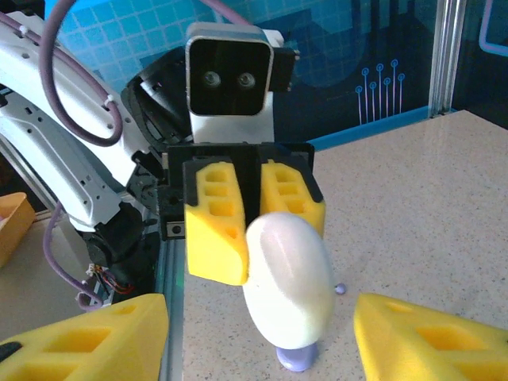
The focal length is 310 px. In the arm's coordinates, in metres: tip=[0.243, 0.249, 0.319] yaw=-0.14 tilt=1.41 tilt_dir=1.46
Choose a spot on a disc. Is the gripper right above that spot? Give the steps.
Disc: at (295, 359)
Where the gripper would land: below the image
Offset right in the image: about -0.017 m
Offset up in the image: about 0.126 m
Image right, in the arm's axes = (cos(yaw), sin(yaw)) = (cos(-0.14), sin(-0.14)) = (0.990, -0.140)
Image up, in the arm's axes = (-sin(yaw), cos(yaw)) = (0.140, 0.990)
Move = offset right * image right + offset up * image up = -0.017 * (0.990, -0.140) + 0.126 * (0.140, 0.990) = (0.001, 0.127) m
Goal = tip + move = (0.243, 0.249) + (0.001, 0.127) = (0.244, 0.376) m
Length of the move = sqrt(0.001^2 + 0.127^2) = 0.127 m
Lined up (within 0.02 m)? 0.127 >= 0.02, so no
